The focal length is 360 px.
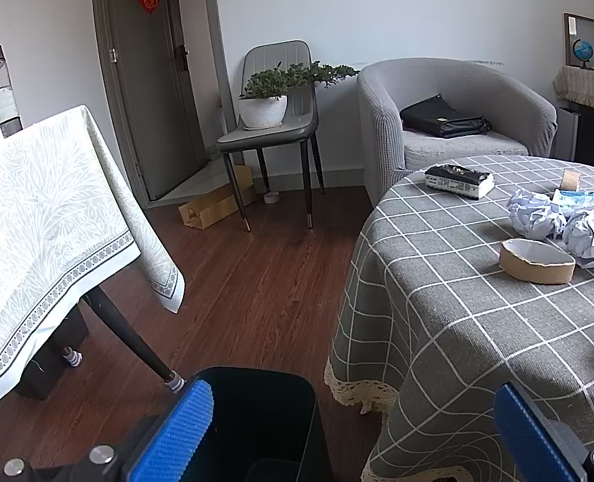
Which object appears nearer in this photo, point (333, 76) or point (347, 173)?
point (333, 76)

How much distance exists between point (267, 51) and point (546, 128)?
1.32m

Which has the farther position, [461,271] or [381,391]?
[381,391]

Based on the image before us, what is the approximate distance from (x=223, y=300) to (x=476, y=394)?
1070mm

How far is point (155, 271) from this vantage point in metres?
0.64

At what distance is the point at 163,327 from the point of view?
111.5 cm

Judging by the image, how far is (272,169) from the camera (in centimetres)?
196.0

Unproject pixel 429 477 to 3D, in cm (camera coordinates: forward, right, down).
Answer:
(27.2, 12.4, 23.1)

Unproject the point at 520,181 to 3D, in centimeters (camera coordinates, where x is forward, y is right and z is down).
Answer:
(40.0, 29.1, -8.8)

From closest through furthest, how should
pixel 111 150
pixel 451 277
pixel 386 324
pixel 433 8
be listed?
pixel 451 277, pixel 386 324, pixel 433 8, pixel 111 150

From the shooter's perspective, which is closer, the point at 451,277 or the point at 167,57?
the point at 451,277

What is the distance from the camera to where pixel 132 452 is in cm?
6.9

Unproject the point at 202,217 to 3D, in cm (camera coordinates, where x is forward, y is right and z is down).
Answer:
(173.6, -47.5, -12.3)

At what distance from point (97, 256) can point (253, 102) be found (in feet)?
3.65

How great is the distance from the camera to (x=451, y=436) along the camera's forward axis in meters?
0.22

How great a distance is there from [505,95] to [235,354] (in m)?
1.36

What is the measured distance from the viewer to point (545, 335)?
0.18 m

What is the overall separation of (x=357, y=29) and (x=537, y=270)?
1.67m

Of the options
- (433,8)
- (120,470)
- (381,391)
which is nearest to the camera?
(120,470)

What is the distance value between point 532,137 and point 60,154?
4.493 feet

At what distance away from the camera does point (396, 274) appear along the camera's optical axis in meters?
0.27

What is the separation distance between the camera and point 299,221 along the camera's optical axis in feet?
5.31

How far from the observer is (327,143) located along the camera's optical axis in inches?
70.59
